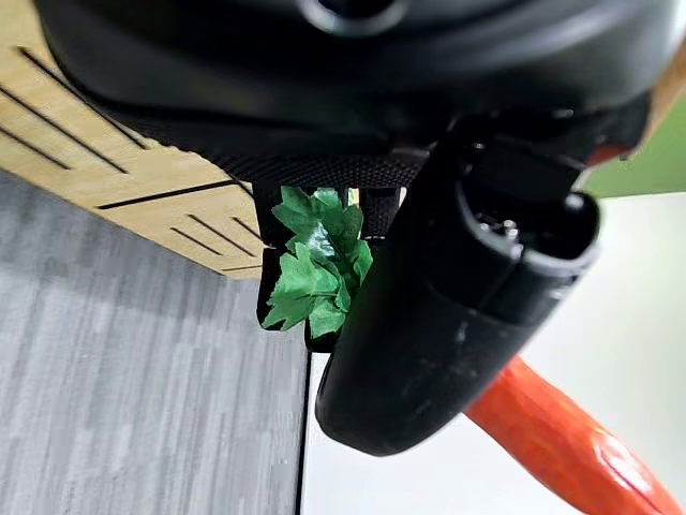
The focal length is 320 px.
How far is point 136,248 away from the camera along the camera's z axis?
952 mm

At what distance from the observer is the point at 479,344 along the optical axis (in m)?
0.06

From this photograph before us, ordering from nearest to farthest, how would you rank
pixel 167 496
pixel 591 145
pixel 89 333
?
pixel 591 145 → pixel 89 333 → pixel 167 496

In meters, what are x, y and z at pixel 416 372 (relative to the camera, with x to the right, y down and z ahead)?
(0.013, 0.023, 0.072)

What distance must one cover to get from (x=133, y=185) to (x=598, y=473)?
71.8 centimetres

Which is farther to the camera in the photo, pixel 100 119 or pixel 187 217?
pixel 187 217

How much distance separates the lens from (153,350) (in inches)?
38.93

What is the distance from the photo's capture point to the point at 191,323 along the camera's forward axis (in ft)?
3.72

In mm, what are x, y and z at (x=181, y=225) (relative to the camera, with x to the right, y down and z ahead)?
(-394, -100, 727)

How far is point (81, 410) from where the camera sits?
2.578ft

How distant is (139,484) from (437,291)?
3.994 feet

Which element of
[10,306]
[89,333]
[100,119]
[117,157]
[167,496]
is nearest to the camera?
[100,119]

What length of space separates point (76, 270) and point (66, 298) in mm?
70

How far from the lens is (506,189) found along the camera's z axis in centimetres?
5.7

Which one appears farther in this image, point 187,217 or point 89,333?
point 89,333

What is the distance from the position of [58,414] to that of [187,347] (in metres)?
0.39

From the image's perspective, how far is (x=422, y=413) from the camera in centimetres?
7.8

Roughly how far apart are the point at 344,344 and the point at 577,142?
63 millimetres

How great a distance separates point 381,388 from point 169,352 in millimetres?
1165

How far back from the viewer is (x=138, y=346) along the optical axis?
0.94 metres

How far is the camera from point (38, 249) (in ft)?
2.35

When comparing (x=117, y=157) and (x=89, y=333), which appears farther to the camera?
(x=89, y=333)

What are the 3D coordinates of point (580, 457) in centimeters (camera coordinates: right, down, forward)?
(6.2, 5.3, 9.2)
